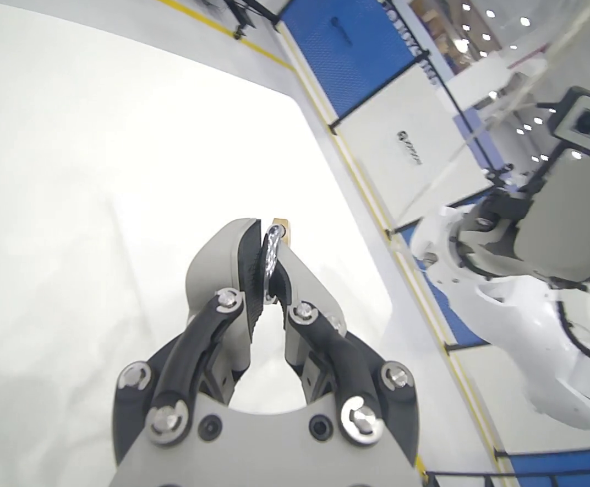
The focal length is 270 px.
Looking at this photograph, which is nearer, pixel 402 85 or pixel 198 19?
pixel 198 19

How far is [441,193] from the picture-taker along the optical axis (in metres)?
2.910

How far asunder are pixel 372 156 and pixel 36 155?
3.288 metres

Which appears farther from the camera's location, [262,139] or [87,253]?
[262,139]

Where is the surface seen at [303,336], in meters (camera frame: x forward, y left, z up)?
(0.086, -0.003, -0.030)

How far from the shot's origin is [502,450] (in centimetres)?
355.5

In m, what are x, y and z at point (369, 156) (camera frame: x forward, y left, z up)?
(3.154, -0.864, 1.015)

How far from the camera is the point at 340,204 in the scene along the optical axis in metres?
0.648

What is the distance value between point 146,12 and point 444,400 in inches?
166.32

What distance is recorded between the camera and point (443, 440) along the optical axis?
244.1 cm

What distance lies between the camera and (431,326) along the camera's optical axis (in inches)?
134.60

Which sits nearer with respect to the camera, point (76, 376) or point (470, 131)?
point (76, 376)

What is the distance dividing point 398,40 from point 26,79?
3.366 m

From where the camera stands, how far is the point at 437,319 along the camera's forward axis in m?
3.434

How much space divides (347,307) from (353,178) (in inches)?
113.68

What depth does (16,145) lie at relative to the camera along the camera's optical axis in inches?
6.84

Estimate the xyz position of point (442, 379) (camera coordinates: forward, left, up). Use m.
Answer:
(3.037, -1.685, -1.545)

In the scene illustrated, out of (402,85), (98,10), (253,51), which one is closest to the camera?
(98,10)

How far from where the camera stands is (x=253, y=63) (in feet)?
7.549

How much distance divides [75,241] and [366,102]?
3359 millimetres

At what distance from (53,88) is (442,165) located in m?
3.224

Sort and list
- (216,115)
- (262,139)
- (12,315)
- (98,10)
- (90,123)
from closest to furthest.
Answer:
(12,315) → (90,123) → (216,115) → (262,139) → (98,10)

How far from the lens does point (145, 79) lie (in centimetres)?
30.4
